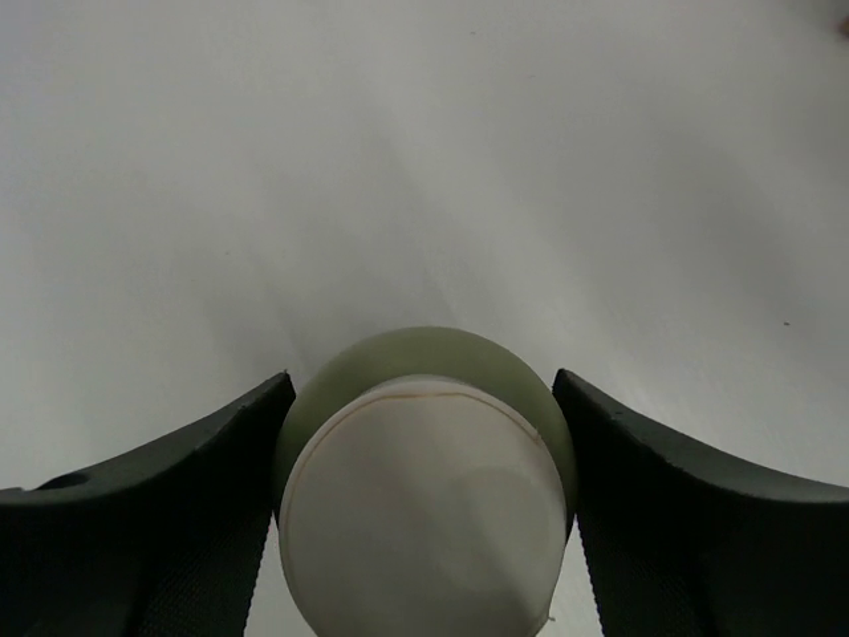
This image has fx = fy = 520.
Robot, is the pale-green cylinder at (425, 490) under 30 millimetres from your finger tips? No.
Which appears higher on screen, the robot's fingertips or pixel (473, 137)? Pixel (473, 137).
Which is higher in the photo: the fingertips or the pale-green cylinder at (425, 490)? The fingertips.
